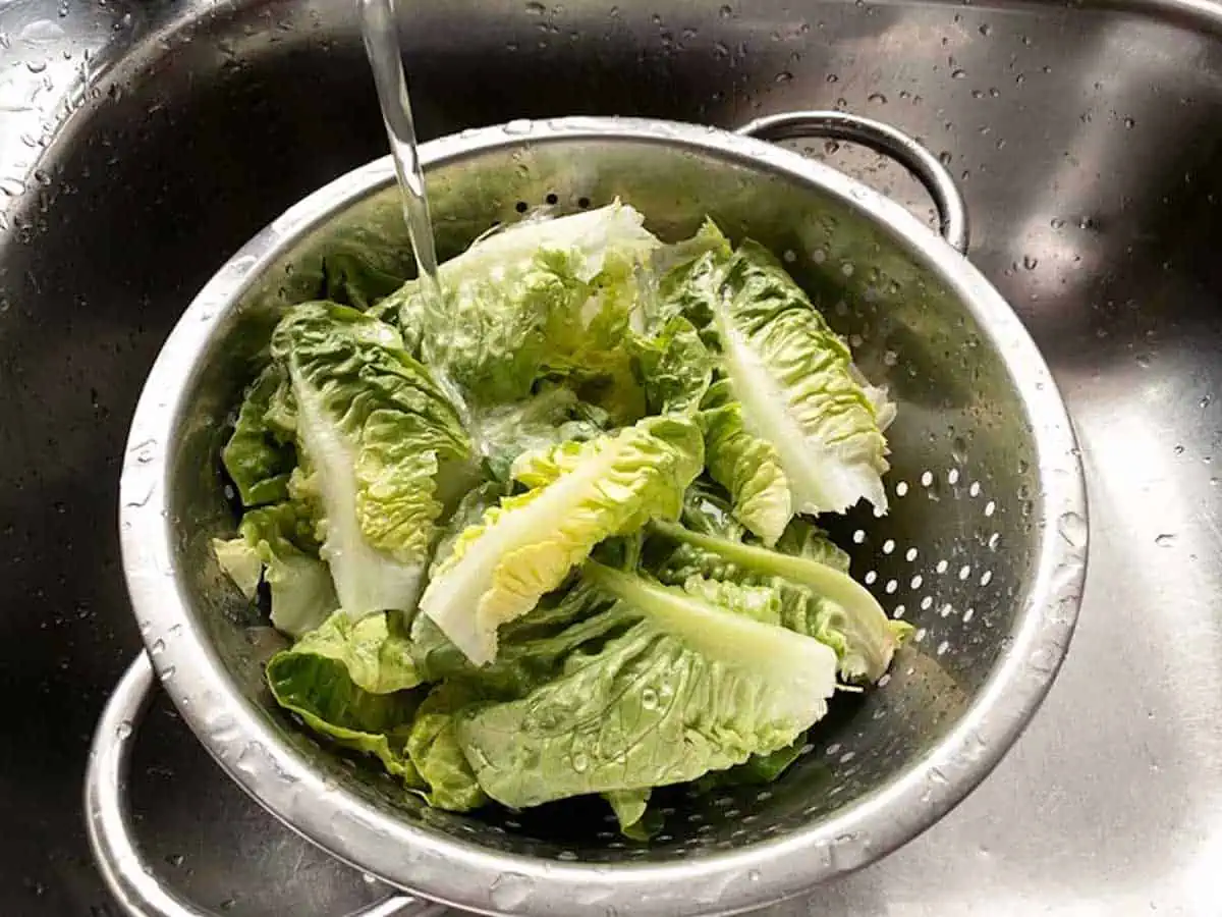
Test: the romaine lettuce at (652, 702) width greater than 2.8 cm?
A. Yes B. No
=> A.
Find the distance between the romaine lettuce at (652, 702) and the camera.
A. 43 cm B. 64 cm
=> A.
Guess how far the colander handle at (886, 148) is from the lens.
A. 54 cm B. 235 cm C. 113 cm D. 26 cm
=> A.
